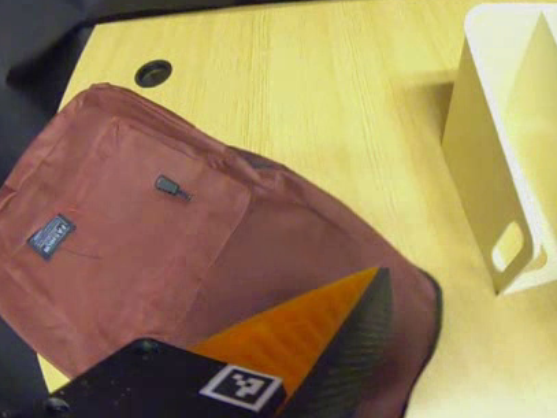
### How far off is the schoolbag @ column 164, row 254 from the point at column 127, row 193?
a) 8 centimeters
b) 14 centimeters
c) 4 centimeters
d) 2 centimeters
a) 8 centimeters

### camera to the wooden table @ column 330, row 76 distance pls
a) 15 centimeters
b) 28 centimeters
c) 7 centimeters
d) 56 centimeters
d) 56 centimeters

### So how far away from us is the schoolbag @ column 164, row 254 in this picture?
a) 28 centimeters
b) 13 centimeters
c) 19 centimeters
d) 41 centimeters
d) 41 centimeters

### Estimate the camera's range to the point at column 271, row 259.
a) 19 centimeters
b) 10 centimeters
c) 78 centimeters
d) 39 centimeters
d) 39 centimeters

